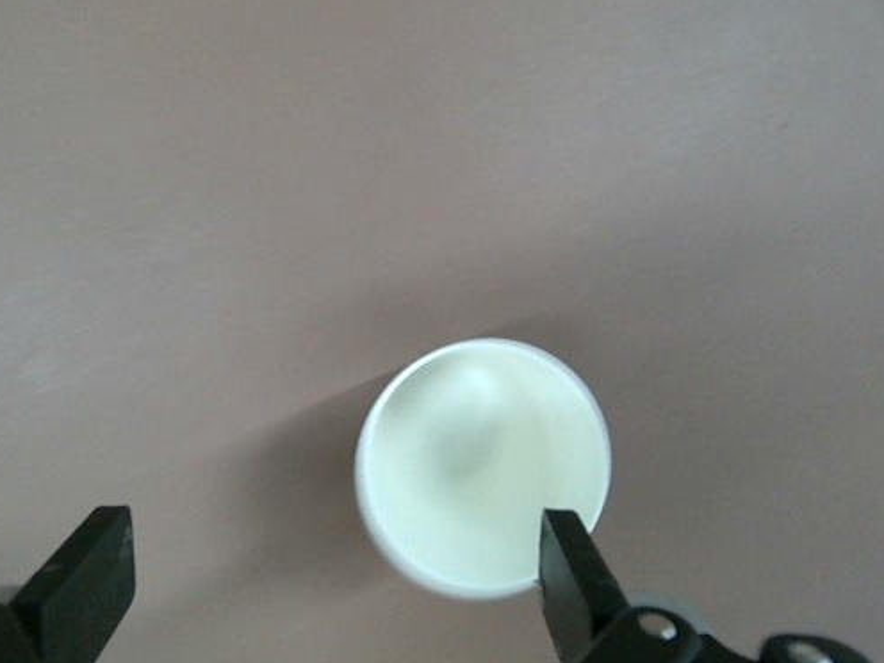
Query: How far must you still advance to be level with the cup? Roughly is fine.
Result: 120 mm
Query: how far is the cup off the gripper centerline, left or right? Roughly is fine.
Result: right by 54 mm
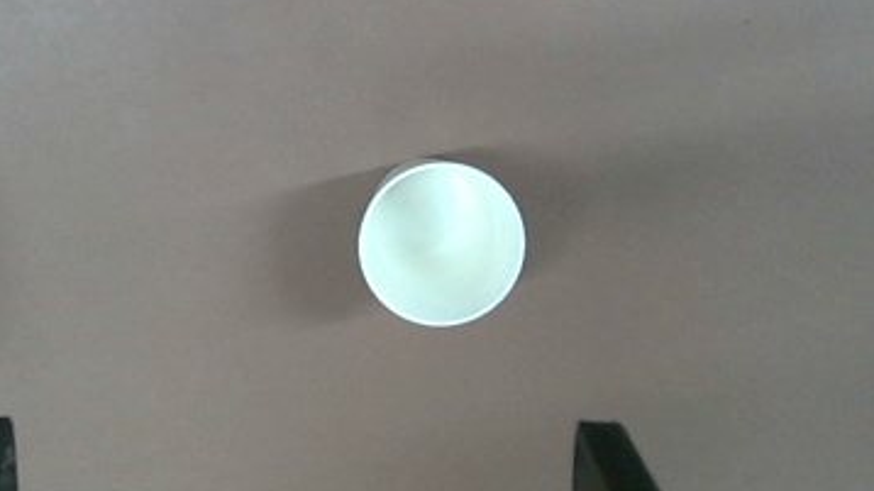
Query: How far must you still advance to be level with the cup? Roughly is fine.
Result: 306 mm
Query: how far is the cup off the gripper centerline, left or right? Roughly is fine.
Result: right by 43 mm
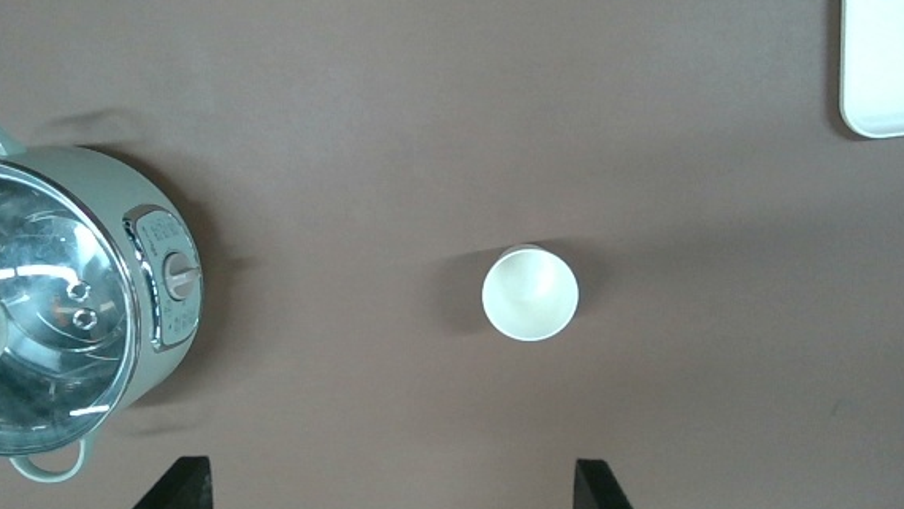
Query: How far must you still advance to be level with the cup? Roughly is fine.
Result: 387 mm
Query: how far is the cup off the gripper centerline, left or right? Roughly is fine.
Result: right by 98 mm
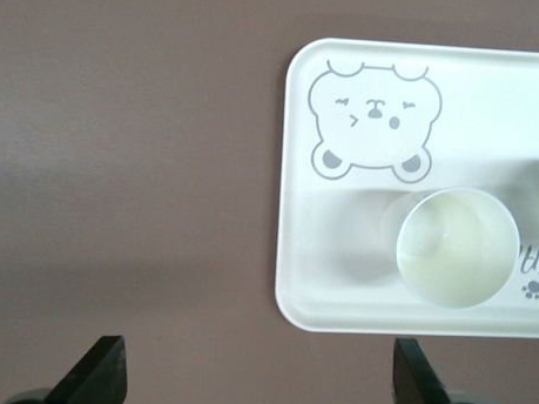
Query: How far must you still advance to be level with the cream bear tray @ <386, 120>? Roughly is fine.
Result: 195 mm
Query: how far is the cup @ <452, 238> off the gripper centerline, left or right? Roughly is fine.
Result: right by 139 mm
